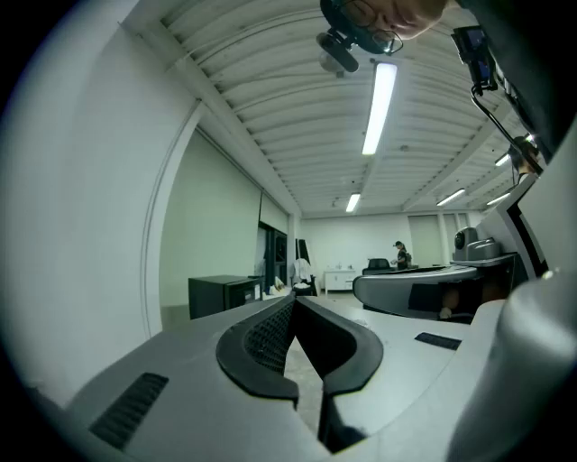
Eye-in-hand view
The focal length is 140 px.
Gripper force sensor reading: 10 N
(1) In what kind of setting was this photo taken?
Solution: A large indoor workspace or office
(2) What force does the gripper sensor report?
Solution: 10 N
(3) hey which is further back, the black box near (223, 295) or the spot at pixel (190, 226)
Solution: The spot at pixel (190, 226)
(4) Measure how much further back the spot at pixel (290, 191) is relative to the spot at pixel (337, 178).
Solution: Around 0.69 m
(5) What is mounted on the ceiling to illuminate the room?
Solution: Long, bright light fixtures
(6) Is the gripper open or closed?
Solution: The gripper is open.
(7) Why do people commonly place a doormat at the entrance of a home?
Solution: A doormat allows people to wipe dirt and moisture from their shoes before entering.
